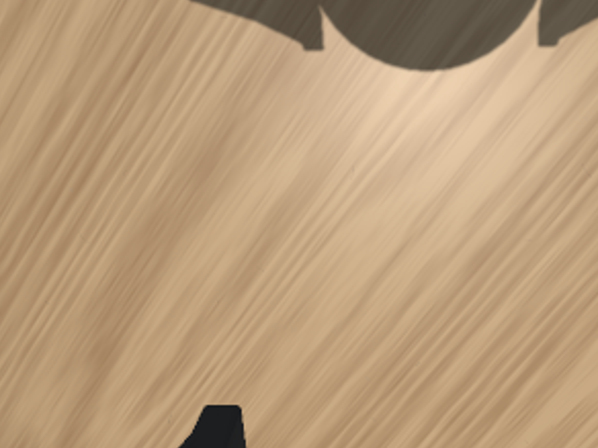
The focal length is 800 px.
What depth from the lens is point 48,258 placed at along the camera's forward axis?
0.420 meters

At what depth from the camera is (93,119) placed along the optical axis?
391 mm

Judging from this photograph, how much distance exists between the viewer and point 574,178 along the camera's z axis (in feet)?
1.202

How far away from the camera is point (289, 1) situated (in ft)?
1.178
